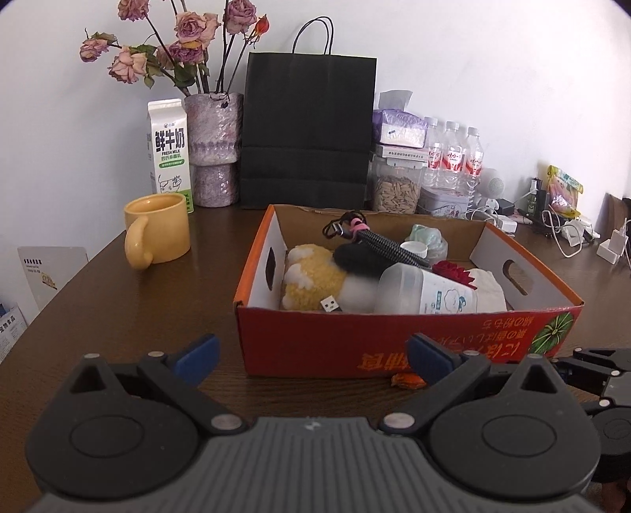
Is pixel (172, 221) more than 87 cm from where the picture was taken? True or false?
false
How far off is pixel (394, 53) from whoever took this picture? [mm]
546
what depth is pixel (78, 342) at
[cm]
22.2
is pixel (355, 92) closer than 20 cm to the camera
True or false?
false
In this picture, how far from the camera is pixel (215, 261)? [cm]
39.0
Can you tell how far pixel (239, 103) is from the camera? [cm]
51.7
